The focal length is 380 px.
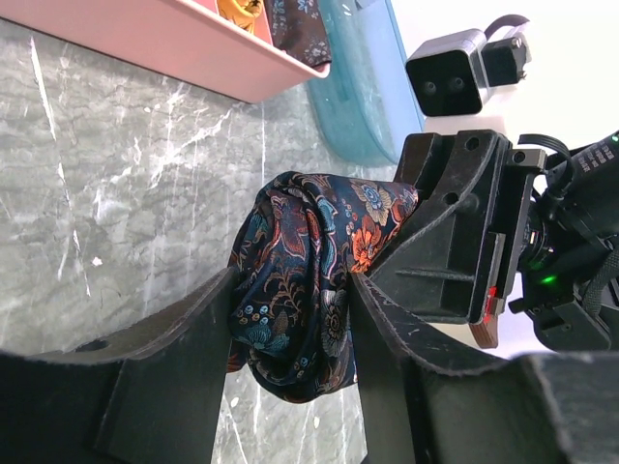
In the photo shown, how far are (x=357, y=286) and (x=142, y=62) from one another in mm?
245

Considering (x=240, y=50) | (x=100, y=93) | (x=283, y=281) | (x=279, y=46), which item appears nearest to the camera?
(x=283, y=281)

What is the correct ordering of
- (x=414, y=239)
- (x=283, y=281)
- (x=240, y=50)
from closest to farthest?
(x=283, y=281)
(x=414, y=239)
(x=240, y=50)

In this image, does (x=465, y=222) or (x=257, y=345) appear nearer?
(x=257, y=345)

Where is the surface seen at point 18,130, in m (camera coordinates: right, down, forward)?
(-0.160, -0.057, 0.206)

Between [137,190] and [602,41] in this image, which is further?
[602,41]

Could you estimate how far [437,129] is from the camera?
24.1 centimetres

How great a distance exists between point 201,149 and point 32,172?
130 millimetres

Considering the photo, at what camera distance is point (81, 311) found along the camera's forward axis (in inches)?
8.33

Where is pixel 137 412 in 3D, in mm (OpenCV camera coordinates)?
(-28, 30, 62)

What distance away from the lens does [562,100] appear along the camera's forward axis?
1.979 feet

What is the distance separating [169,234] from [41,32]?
0.14 m

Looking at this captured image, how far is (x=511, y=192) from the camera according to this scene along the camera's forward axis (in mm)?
196

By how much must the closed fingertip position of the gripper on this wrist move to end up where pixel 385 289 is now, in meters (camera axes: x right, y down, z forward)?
(0.040, 0.007, 0.020)

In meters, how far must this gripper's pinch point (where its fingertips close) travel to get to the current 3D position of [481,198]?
0.11

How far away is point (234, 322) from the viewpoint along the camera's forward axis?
129 millimetres

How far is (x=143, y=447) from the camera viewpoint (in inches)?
2.73

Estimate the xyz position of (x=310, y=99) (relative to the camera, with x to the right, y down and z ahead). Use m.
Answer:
(0.004, -0.175, 0.488)

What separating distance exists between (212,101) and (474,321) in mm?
278

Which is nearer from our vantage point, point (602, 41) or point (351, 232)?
point (351, 232)

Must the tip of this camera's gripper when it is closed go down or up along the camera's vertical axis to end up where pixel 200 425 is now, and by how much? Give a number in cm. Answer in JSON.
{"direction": "down", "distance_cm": 3.2}

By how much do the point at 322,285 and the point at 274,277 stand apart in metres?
0.02

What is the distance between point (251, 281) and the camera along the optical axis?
0.13 m

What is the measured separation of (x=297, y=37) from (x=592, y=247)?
28.3 centimetres

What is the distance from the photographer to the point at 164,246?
0.869ft

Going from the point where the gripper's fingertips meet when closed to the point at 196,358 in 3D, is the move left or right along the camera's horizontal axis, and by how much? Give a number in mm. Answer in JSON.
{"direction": "left", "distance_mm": 22}

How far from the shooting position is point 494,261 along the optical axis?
0.19 m
